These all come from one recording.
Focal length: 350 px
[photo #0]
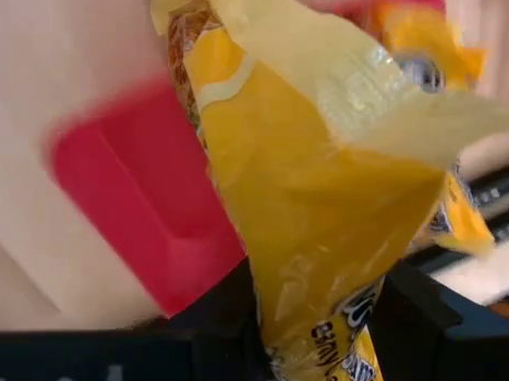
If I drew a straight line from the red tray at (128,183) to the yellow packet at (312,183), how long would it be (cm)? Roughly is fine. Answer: 18
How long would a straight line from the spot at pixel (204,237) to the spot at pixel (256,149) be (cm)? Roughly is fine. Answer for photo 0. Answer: 19
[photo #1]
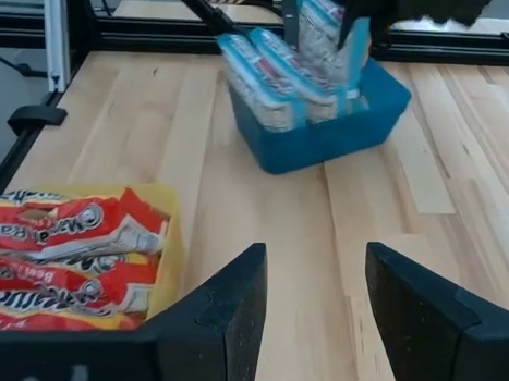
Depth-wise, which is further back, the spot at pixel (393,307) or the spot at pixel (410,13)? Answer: spot at pixel (410,13)
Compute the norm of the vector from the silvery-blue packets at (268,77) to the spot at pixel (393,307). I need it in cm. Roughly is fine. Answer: 29
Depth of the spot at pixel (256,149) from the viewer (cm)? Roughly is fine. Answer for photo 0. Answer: 6
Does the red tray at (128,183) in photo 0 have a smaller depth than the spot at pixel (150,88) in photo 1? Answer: yes
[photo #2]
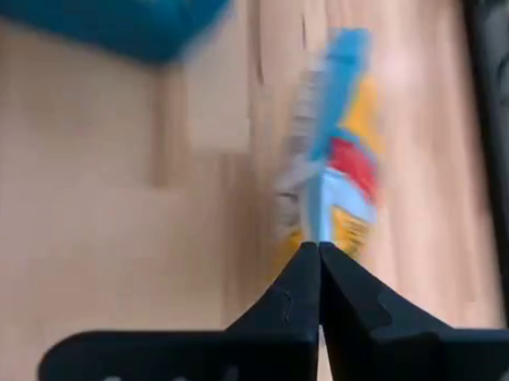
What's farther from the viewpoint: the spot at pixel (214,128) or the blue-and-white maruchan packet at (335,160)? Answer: spot at pixel (214,128)
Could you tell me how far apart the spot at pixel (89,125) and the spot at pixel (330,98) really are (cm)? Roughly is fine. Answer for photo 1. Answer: 29
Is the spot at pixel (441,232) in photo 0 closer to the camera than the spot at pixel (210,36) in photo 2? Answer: yes
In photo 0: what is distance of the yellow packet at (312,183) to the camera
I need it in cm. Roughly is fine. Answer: 6
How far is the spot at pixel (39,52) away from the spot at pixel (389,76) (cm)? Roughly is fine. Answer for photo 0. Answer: 18
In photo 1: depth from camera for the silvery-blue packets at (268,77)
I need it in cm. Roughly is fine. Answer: 34
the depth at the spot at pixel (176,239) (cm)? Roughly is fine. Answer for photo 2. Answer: 19
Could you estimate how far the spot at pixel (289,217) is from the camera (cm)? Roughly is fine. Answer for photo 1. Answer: 35
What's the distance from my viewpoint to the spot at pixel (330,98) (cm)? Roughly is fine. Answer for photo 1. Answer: 33
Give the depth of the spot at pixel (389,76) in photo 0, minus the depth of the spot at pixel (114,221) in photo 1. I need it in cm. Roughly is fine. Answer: -15
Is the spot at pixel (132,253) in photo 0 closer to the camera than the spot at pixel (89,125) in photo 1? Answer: yes
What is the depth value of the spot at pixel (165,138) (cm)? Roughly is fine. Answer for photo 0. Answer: 21
